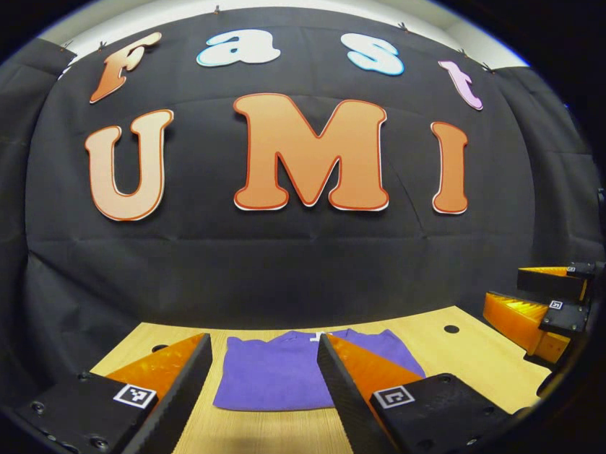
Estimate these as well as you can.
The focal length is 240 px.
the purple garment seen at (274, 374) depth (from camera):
15 in
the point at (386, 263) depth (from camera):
24 in
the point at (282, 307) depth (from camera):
24 in
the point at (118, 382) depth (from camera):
2 in
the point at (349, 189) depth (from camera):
22 in
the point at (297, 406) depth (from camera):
12 in
